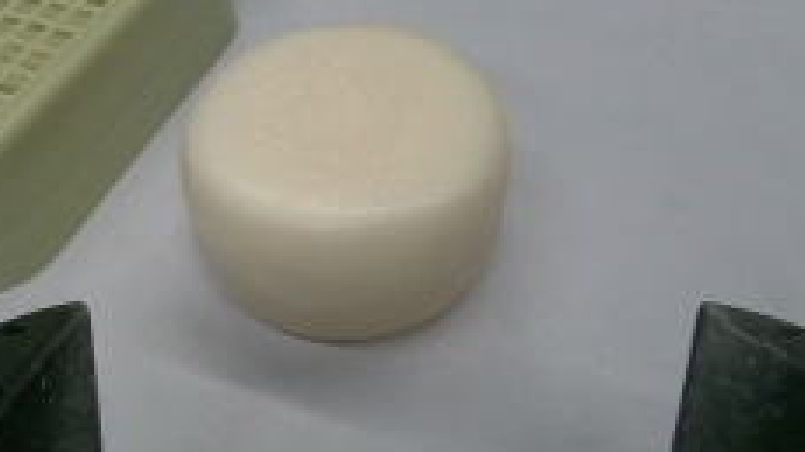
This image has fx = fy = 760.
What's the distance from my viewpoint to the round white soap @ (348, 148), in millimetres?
140
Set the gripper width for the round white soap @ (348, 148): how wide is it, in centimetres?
5.9
